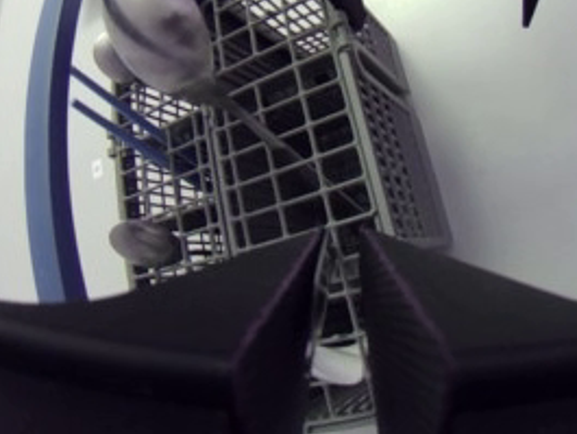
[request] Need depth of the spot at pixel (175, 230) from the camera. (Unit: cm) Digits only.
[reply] 24.7
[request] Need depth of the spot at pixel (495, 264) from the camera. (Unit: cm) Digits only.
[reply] 27.4
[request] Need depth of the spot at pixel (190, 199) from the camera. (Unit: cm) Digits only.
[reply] 24.0
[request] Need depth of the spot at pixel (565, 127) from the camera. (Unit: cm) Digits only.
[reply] 25.3
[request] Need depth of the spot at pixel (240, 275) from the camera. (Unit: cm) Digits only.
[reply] 7.8
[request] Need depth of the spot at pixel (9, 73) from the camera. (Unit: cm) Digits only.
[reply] 60.2
